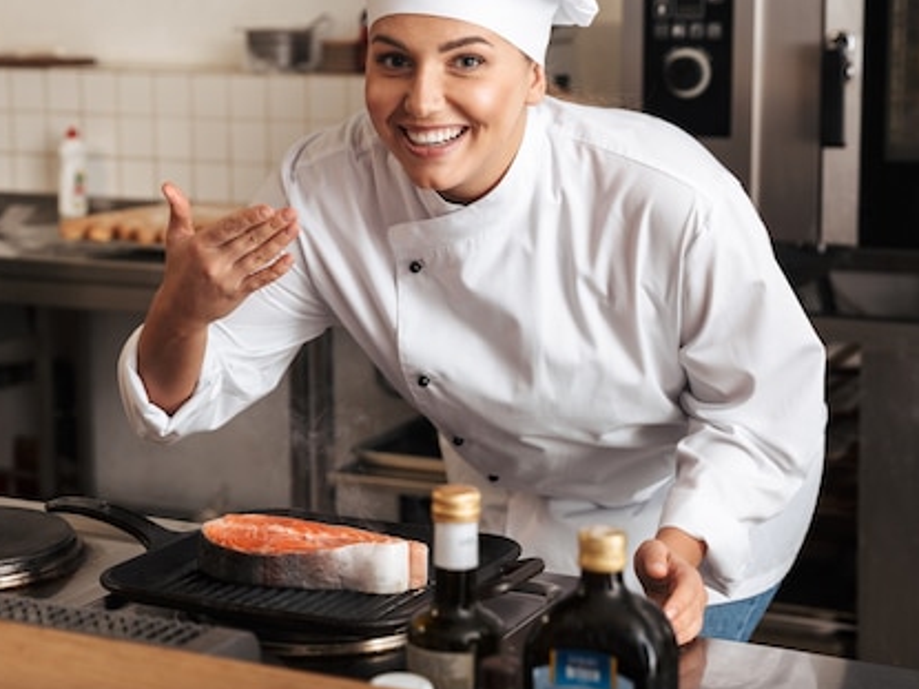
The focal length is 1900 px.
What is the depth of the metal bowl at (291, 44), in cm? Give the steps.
Endpoints: (245, 42), (325, 27)
Physical size: about 19.0 cm
Size in the image = sqrt((325 - 245)^2 + (42 - 27)^2) = 81 px
Depth = focal length * physical size / size in the image = 1900 * 19.0 / 81 = 445.7 cm
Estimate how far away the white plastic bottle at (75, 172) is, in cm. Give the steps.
Endpoints: (73, 125), (73, 219)
Physical size: about 22.5 cm
Size in the image = 219 - 125 = 94 px
Depth = focal length * physical size / size in the image = 1900 * 22.5 / 94 = 454.8 cm
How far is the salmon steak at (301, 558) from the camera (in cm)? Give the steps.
Endpoints: (201, 544), (428, 566)
Physical size: about 20.7 cm
Size in the image = sqrt((428 - 201)^2 + (566 - 544)^2) = 228 px
Depth = focal length * physical size / size in the image = 1900 * 20.7 / 228 = 172.5 cm
